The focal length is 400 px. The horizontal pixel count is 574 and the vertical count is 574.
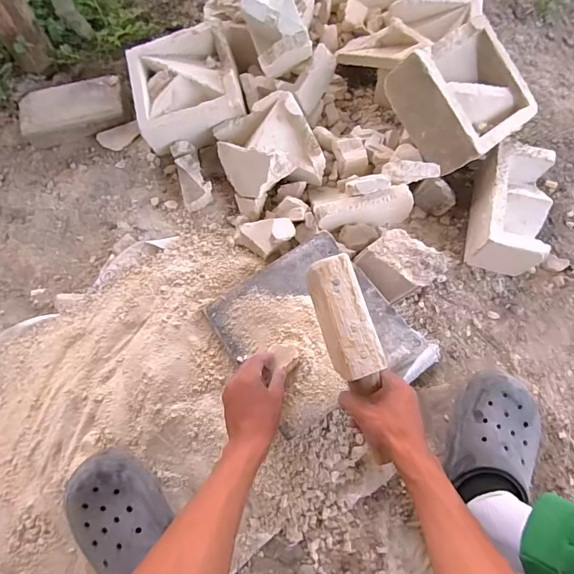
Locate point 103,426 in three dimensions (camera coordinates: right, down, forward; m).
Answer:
(-0.264, 0.201, 0.582)

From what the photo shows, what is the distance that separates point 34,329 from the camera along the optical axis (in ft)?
2.305

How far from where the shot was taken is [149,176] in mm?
806

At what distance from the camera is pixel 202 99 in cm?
77.1

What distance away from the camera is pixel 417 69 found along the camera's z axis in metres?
0.642

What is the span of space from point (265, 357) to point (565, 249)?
0.571 metres

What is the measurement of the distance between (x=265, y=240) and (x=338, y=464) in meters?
0.372

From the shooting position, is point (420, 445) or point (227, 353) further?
point (227, 353)

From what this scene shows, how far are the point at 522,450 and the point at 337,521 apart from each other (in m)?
0.280

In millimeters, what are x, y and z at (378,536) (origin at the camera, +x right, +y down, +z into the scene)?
(131, 356, 574)

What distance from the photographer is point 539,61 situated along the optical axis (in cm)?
85.5

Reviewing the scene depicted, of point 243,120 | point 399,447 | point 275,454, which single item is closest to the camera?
point 399,447

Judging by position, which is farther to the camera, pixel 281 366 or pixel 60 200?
pixel 60 200

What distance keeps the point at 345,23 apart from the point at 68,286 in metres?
0.792

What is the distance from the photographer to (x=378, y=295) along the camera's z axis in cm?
63.9

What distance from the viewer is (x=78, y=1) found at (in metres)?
0.869

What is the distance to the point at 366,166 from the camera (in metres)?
0.747

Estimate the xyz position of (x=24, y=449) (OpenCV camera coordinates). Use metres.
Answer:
(-0.391, 0.242, 0.601)

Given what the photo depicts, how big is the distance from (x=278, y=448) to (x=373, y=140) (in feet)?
1.915

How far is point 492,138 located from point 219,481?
25.52 inches

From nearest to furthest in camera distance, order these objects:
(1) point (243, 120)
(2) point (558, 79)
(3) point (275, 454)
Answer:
(3) point (275, 454)
(1) point (243, 120)
(2) point (558, 79)

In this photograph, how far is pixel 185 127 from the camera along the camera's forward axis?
75.0 cm
